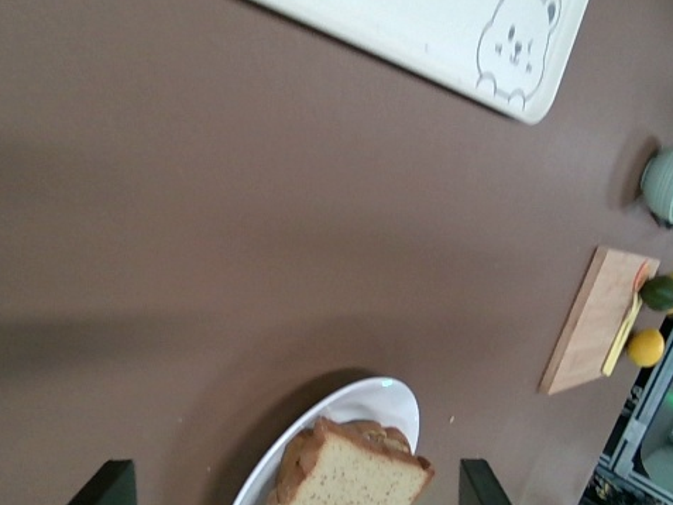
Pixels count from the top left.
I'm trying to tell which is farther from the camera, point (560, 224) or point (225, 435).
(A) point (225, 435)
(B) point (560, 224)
(B) point (560, 224)
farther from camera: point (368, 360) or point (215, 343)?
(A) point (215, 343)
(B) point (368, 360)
(B) point (368, 360)
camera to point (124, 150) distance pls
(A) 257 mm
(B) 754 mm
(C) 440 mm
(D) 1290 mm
(A) 257 mm
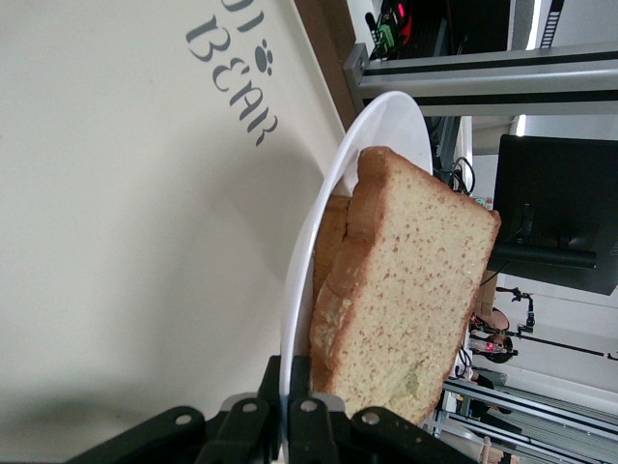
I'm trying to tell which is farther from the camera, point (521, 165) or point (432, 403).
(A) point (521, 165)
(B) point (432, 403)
(A) point (521, 165)
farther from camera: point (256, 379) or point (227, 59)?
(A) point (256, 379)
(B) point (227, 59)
(A) point (256, 379)
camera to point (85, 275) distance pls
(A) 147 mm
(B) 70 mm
(A) 147 mm
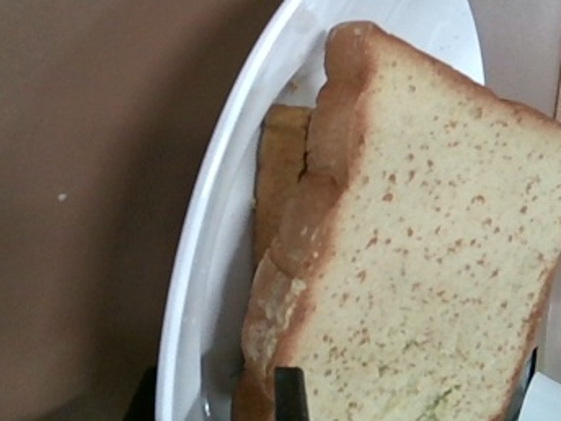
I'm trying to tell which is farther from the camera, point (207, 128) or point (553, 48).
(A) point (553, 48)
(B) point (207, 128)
(A) point (553, 48)
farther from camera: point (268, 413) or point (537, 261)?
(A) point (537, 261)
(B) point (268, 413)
(A) point (537, 261)
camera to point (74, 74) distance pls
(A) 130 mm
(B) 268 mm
(A) 130 mm
